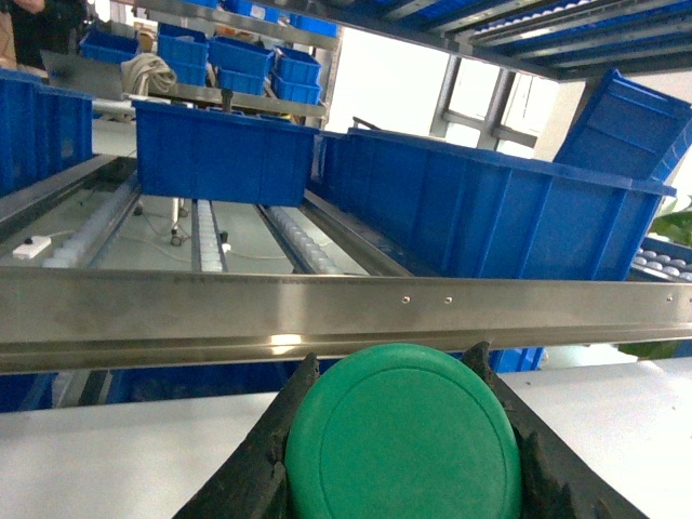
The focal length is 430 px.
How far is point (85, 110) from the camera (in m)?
0.91
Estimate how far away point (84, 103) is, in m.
0.89
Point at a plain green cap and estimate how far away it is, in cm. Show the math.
Position in the image: (400, 435)
Opposite edges: (291, 431), (511, 431)
Apparent span = 511 − 291 = 220 px
True span ≈ 3.5 cm
Depth = focal length × true span / apparent span = 430 × 3.5 / 220 = 6.8 cm
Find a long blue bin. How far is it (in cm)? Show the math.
Position in the image: (261, 167)
Opposite edges: (137, 146), (308, 169)
Apparent span = √((308 − 137)² + (169 − 146)²) = 173 px
True span ≈ 31.0 cm
Depth = focal length × true span / apparent span = 430 × 31.0 / 173 = 77.1 cm
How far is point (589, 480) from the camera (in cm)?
6.3
